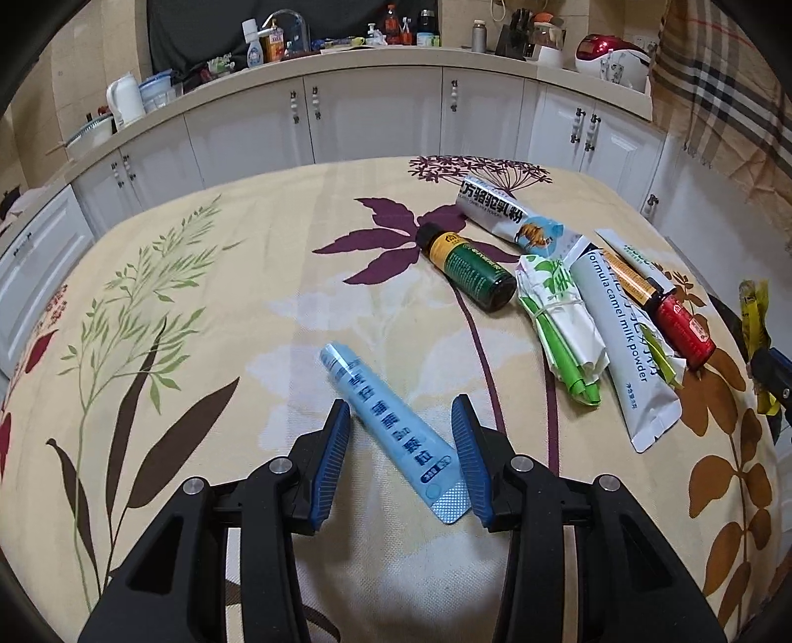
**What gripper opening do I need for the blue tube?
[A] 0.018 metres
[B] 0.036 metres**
A

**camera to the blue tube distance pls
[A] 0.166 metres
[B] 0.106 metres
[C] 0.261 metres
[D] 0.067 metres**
B

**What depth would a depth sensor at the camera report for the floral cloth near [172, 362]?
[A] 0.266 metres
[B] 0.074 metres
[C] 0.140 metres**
C

